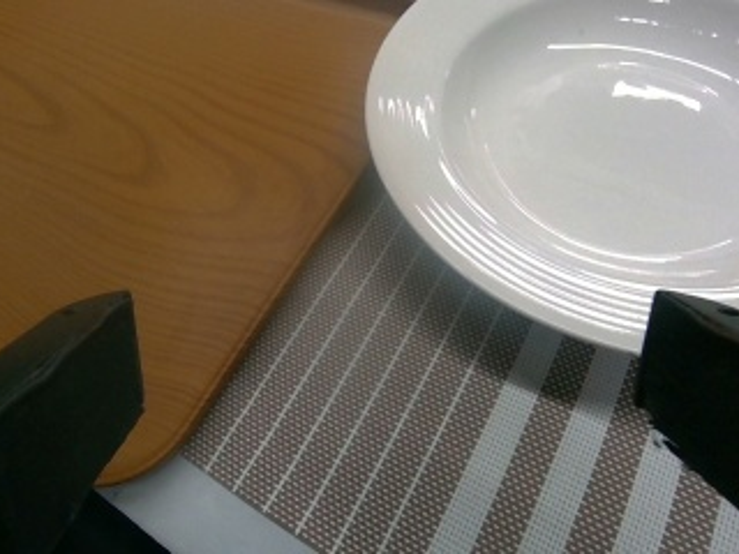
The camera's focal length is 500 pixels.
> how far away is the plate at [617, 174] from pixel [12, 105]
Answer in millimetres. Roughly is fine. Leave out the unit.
310
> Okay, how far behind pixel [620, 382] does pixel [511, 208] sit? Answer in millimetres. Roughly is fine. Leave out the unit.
28
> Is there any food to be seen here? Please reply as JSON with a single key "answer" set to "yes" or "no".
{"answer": "no"}
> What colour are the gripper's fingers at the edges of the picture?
The gripper's fingers are black.
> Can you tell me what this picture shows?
It shows a shiny white plate on a striped woven mat, next to a brown wood-grain board or tray, with dark gripper fingers at the left and right edges.
